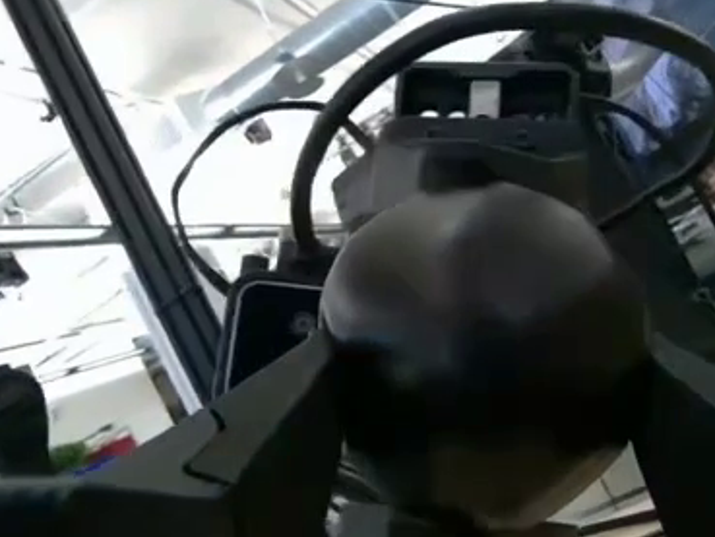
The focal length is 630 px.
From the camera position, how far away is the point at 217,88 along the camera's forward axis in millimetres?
3790

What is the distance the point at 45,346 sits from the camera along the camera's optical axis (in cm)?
409.4

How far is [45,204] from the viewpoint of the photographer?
4019 mm

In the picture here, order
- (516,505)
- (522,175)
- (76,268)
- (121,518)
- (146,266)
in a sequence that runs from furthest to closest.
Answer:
(76,268)
(146,266)
(522,175)
(516,505)
(121,518)

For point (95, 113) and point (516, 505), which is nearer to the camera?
point (516, 505)

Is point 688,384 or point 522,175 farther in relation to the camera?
point 522,175

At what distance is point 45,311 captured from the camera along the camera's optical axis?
4087mm

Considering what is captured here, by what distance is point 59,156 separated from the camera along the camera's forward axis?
396.0 centimetres

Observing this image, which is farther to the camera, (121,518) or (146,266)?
(146,266)

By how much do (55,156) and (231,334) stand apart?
4.193 m

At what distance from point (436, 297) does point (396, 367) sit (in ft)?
0.039

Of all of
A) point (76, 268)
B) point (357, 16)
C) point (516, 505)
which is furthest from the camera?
point (76, 268)

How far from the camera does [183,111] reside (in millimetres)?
3796

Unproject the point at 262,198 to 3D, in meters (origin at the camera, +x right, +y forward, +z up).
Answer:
(-0.513, 3.569, 0.388)

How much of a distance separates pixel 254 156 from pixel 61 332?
1722mm

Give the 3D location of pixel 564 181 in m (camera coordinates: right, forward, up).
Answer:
(0.060, 0.176, 0.025)

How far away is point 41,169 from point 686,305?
4.069 metres

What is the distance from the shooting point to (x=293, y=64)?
3.703m

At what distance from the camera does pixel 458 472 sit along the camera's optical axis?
0.306ft

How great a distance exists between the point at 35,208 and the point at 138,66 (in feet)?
3.705

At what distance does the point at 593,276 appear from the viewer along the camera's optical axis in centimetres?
9.2

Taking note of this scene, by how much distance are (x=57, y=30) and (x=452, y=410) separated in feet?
1.899

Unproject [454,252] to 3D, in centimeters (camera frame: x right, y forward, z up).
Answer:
(1.5, 9.4, 0.2)
